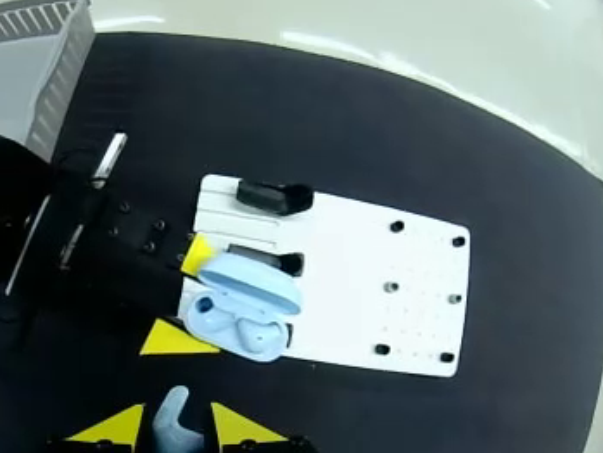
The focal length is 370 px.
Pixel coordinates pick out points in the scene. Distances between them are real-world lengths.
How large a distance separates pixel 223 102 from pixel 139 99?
0.09 metres

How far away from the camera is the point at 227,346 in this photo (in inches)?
6.15

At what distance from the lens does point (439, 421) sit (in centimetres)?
34.4

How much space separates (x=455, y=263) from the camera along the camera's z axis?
0.38 meters

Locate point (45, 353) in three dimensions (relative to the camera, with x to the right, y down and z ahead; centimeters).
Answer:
(-24.6, 12.3, 27.9)

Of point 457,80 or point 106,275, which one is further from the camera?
point 457,80

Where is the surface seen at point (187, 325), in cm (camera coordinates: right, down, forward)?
(-5.1, 4.5, 15.5)

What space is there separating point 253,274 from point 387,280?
235 millimetres

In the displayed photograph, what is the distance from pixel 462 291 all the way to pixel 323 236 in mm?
169

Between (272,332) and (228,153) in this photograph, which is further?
(228,153)

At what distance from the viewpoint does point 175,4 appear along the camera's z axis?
134.0cm

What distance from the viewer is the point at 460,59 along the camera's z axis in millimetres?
1499

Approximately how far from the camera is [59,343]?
0.28 meters

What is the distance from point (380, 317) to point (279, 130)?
0.21m

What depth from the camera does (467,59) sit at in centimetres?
151.2

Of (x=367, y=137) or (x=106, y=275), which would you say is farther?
(x=367, y=137)

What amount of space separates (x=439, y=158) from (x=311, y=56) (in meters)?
0.19

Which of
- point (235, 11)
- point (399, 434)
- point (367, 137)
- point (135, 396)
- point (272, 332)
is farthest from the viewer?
point (235, 11)

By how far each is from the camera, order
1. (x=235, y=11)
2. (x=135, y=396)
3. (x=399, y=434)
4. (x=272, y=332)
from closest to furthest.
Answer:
(x=272, y=332) < (x=135, y=396) < (x=399, y=434) < (x=235, y=11)

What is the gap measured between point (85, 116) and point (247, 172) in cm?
19.6

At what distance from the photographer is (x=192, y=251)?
17.0cm

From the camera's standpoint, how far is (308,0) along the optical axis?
56.36 inches

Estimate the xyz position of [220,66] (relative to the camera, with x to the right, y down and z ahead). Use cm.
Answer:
(-8.2, -18.7, 39.0)
